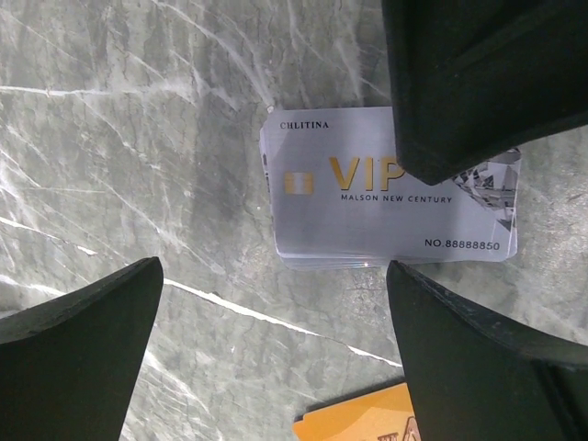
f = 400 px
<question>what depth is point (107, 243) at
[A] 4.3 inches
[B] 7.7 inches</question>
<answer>B</answer>
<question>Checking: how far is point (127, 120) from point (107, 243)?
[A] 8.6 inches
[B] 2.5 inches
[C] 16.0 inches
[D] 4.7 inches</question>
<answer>B</answer>
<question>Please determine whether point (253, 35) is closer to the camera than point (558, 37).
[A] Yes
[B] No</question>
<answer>B</answer>
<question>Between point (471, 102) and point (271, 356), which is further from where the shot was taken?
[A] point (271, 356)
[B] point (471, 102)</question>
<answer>A</answer>
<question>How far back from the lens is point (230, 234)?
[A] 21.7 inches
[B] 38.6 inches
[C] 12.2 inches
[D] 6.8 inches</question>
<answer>D</answer>
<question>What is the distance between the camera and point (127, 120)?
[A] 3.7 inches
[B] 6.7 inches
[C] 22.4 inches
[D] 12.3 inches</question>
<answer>B</answer>
